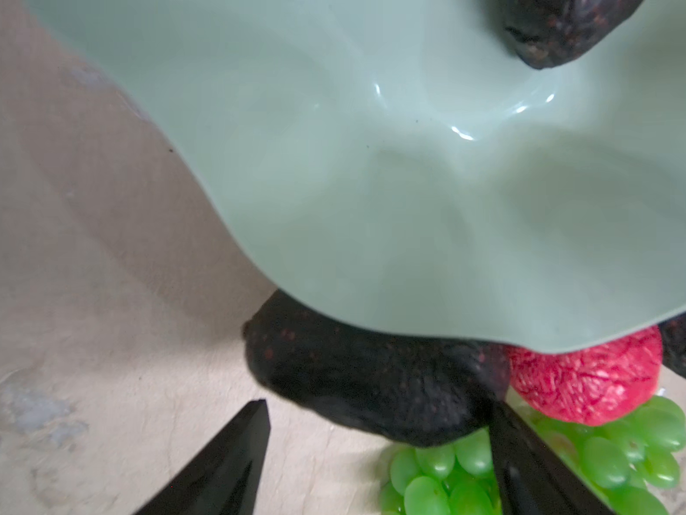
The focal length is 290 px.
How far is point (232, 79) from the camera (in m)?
0.069
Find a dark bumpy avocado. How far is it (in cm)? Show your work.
Pixel: (413, 390)
Edges: (246, 343), (490, 403)
Size in the image = sqrt((490 - 246)^2 + (403 - 343)^2) = 251 px
Actual size ≈ 8.0 cm
Depth = focal length * actual size / size in the image = 290 * 8.0 / 251 = 9.2 cm
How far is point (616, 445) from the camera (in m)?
0.133
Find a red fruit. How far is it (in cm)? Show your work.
Pixel: (587, 387)
Edges: (516, 390), (659, 371)
Size in the image = sqrt((659 - 516)^2 + (390 - 371)^2) = 144 px
Actual size ≈ 5.1 cm
Depth = focal length * actual size / size in the image = 290 * 5.1 / 144 = 10.3 cm
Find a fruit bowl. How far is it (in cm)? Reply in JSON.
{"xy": [454, 193], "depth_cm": 10.7}
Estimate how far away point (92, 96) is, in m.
0.099
